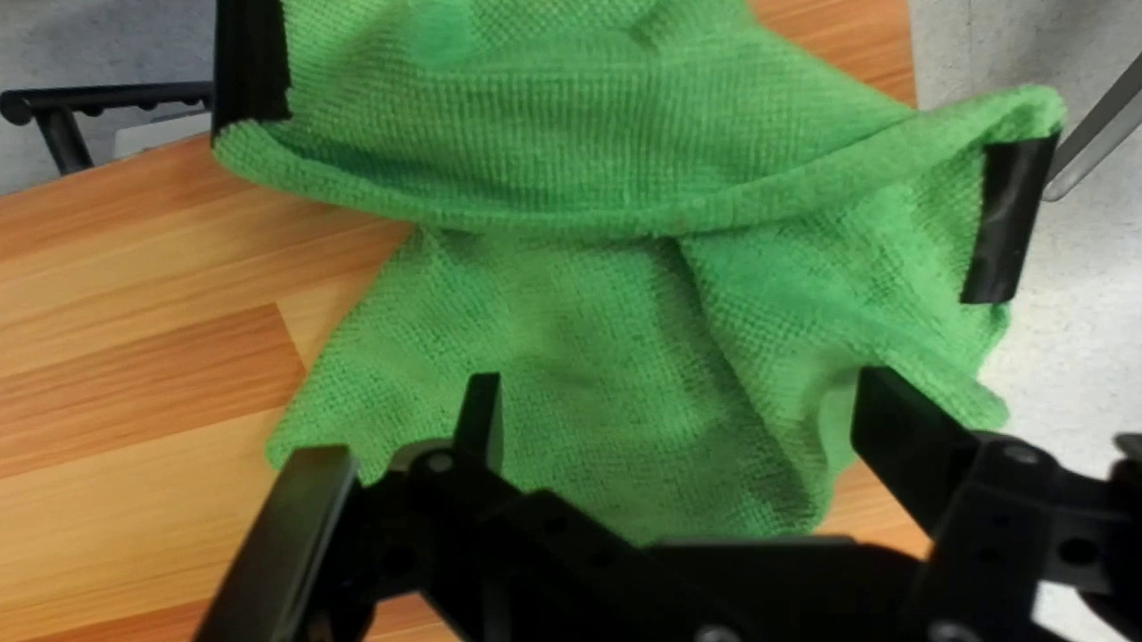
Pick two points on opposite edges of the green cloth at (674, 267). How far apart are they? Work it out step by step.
Physical span ≈ 18.1 cm
Opposite edges: (351, 207), (1003, 329)
Apparent span = sqrt((1003 - 351)^2 + (329 - 207)^2) = 663 px
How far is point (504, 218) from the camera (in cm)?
15.2
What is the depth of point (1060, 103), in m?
0.155
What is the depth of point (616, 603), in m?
0.074
